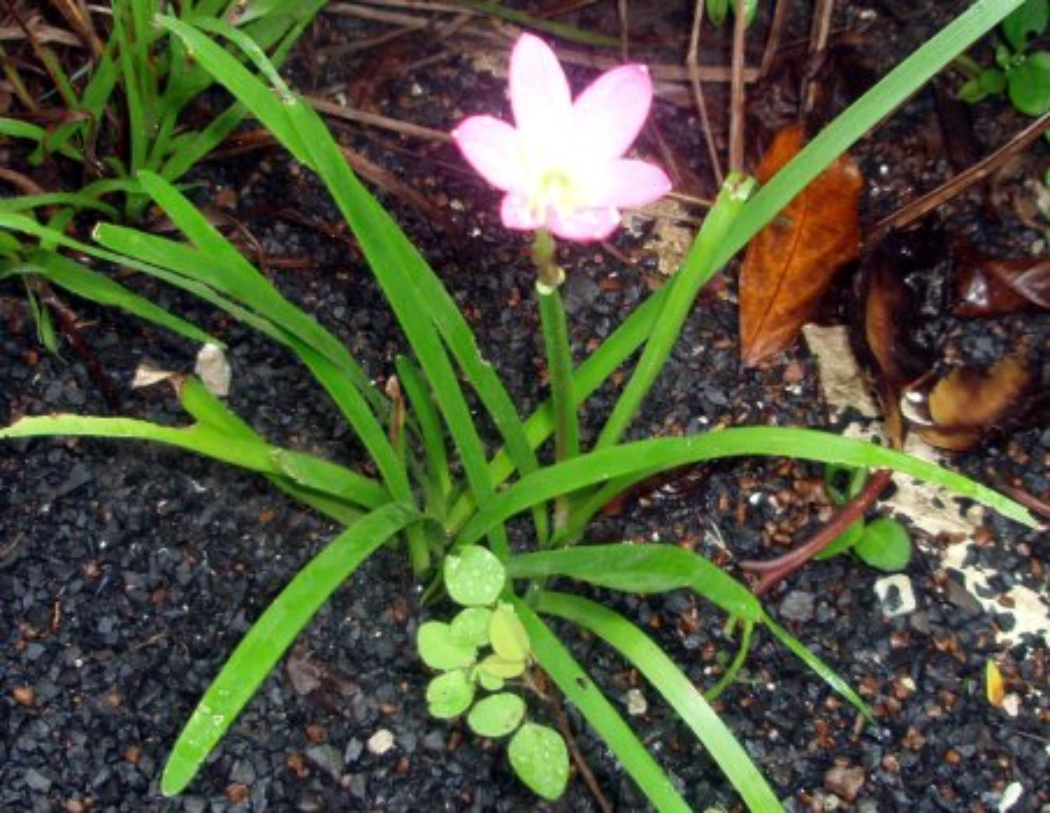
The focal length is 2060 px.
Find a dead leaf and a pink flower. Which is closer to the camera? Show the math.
Dead leaf: pixel (797, 252), depth ≈ 55.3 cm
Pink flower: pixel (565, 147), depth ≈ 40.2 cm
Depths: 40.2 < 55.3
Closer: pink flower
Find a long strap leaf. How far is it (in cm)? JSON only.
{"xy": [714, 451], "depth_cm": 43.2}
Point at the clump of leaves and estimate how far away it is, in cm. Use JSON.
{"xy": [488, 670], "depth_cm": 44.1}
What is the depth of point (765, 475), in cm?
53.7
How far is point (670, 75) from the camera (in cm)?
59.7
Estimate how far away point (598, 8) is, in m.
0.611
